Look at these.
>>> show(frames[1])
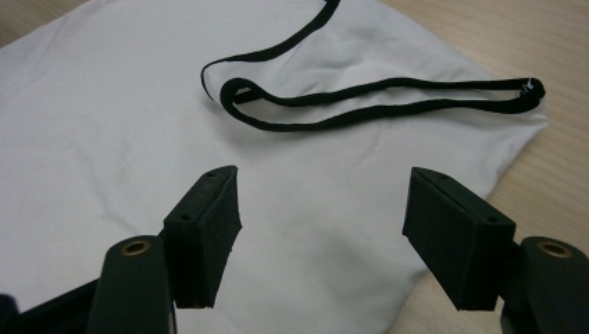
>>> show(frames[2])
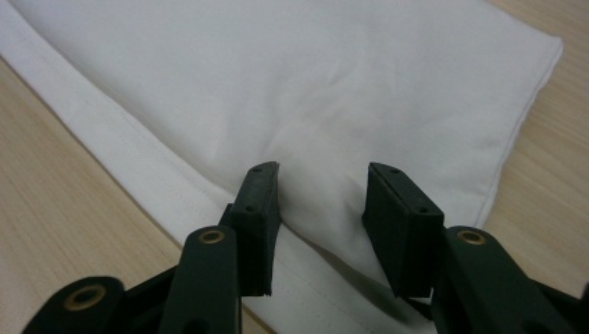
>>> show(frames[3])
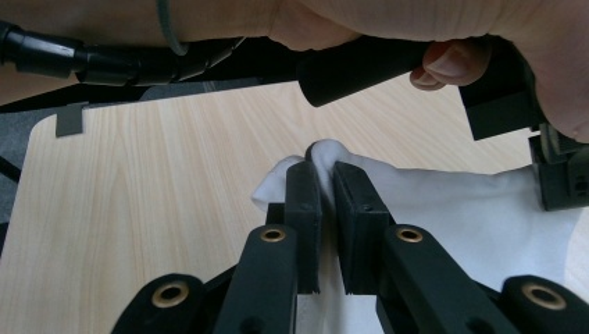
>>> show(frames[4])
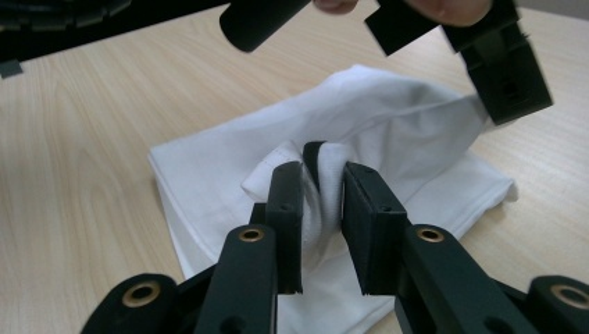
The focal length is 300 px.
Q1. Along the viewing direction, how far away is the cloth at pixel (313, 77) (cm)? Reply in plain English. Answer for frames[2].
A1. Depth: 13.8 centimeters.

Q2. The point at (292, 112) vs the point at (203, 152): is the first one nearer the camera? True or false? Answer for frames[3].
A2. False

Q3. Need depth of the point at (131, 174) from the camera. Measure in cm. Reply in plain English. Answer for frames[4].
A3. Approximately 21.7 centimeters.

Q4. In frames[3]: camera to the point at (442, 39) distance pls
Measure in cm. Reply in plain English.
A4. The point at (442, 39) sits about 7.7 centimeters away.

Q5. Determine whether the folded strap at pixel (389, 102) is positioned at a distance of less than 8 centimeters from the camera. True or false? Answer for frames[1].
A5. False

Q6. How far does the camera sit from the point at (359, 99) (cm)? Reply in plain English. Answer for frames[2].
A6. 12.9 centimeters.

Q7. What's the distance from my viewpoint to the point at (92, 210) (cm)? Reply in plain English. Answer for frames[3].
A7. Close to 21.9 centimeters.

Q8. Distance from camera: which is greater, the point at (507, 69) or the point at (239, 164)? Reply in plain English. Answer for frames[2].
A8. The point at (507, 69) is further away.

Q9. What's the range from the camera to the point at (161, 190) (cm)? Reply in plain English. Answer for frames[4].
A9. The point at (161, 190) sits about 19.8 centimeters away.

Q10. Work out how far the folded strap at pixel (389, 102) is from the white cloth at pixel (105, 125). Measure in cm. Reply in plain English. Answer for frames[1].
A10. Close to 17.6 centimeters.

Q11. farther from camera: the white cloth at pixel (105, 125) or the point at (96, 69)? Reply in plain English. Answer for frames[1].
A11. The point at (96, 69), by depth.

